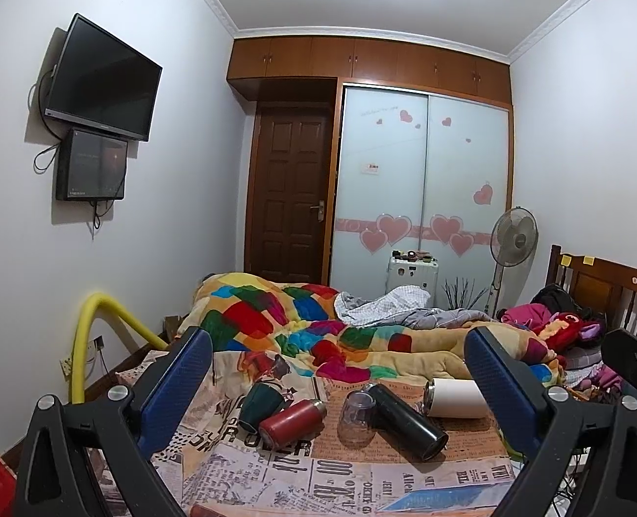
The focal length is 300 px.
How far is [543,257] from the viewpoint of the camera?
1.647 metres

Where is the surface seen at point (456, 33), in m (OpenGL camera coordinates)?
(1.101, 1.837, -1.747)

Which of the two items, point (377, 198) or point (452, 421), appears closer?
point (452, 421)

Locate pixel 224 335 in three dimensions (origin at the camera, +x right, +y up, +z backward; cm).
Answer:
(-30.1, -24.7, -90.8)

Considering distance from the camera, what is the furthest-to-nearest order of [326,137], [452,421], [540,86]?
[326,137] > [540,86] > [452,421]

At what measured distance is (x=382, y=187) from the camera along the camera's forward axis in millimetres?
2297

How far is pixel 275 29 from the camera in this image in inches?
81.46

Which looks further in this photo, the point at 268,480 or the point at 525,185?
the point at 525,185

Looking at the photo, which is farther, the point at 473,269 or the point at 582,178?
the point at 473,269

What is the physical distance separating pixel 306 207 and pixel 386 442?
2.654 meters

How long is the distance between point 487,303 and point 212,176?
8.071 ft

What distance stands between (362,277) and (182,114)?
6.043 feet

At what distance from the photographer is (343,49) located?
82.12 inches

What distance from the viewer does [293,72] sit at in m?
2.171

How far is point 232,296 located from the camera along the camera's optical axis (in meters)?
1.064

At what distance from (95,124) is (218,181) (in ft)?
5.257

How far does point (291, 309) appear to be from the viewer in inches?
47.55

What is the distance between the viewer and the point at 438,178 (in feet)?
7.274

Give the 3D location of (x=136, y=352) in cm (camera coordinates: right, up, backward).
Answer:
(-107.3, -56.0, -147.8)

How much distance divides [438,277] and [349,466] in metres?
2.128

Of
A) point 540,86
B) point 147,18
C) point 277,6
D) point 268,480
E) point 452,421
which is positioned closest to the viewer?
point 268,480

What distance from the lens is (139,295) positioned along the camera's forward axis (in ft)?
4.972

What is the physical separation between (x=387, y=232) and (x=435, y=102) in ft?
3.876
